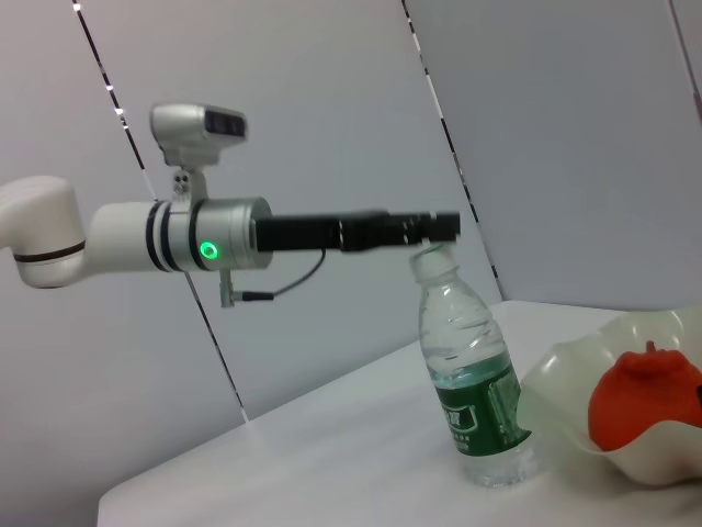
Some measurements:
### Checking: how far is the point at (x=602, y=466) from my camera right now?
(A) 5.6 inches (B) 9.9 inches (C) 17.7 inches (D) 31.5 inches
C

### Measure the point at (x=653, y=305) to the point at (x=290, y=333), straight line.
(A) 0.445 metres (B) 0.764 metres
A

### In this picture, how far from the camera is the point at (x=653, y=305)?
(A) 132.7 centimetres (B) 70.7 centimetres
B

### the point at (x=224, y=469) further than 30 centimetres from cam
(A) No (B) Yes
B

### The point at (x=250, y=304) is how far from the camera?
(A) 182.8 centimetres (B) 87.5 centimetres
B

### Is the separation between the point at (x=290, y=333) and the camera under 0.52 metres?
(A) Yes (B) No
B

